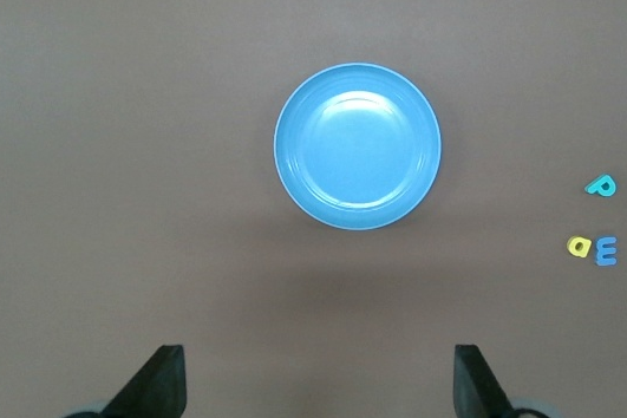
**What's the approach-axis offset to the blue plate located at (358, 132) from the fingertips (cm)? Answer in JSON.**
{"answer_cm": 40.1}

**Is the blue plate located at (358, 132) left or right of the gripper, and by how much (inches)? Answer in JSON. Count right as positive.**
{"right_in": 0.8}

